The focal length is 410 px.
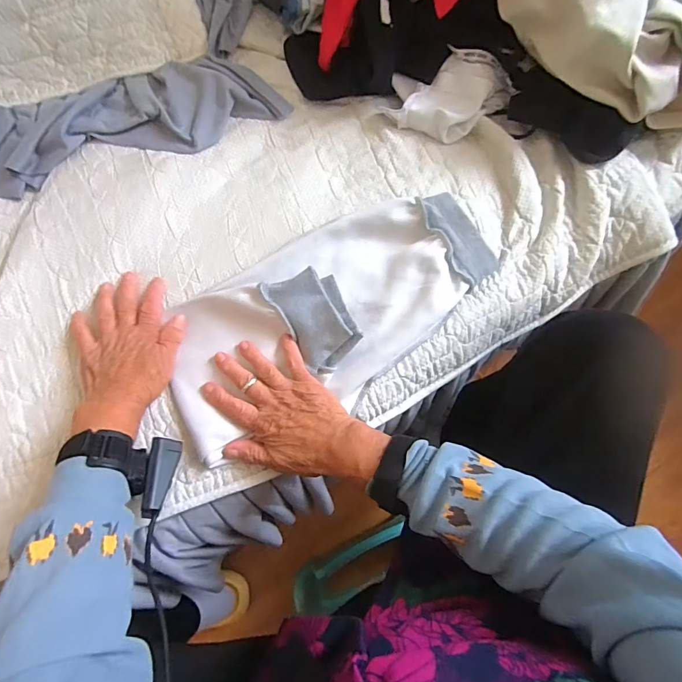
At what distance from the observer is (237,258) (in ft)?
1.650

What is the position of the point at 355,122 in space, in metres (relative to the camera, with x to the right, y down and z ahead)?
(0.019, -0.295, 0.557)

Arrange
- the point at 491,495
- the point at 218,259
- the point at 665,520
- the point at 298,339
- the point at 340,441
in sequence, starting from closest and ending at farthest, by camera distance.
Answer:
the point at 491,495
the point at 340,441
the point at 298,339
the point at 218,259
the point at 665,520

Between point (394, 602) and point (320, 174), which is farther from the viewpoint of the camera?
point (320, 174)

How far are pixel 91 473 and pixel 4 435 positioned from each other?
0.590ft

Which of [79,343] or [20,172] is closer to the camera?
[79,343]

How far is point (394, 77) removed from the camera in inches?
21.54

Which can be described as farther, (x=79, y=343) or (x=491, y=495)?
(x=79, y=343)

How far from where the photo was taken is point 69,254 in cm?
48.2

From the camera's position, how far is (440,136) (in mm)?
541

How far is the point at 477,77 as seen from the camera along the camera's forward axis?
523 mm

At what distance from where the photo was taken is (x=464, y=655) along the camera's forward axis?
24.6 cm

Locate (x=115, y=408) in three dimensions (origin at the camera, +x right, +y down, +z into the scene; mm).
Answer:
(-213, 64, 387)

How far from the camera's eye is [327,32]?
0.531m

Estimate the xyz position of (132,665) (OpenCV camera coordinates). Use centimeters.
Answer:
(-14.5, 22.6, 28.6)

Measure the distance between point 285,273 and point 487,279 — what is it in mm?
237

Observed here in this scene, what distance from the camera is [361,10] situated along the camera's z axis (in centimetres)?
51.5

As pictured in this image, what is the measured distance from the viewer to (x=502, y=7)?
480 mm

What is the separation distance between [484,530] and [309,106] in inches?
21.63

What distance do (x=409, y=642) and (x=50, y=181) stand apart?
0.620m

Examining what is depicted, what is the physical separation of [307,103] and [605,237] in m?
0.424

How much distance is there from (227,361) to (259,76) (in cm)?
39.7

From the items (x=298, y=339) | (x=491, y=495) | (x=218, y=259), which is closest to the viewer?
(x=491, y=495)
